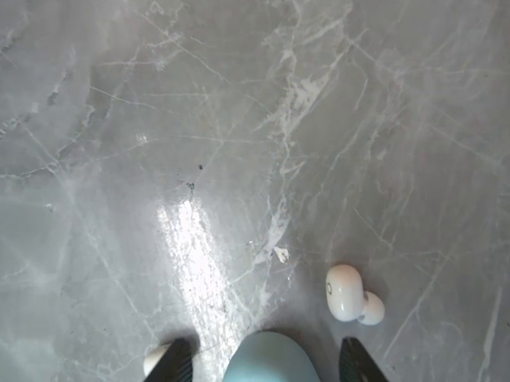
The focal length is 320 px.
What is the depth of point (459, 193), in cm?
13.4
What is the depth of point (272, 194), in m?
0.15
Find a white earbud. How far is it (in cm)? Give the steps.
Position in the image: (353, 304)
Opposite edges: (328, 271), (370, 325)
Apparent size = √((370 − 328)² + (325 − 271)²) = 68 px
Real size ≈ 2.7 cm
Depth = focal length × real size ÷ apparent size = 320 × 2.7 ÷ 68 = 12.7 cm
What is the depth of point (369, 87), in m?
0.14
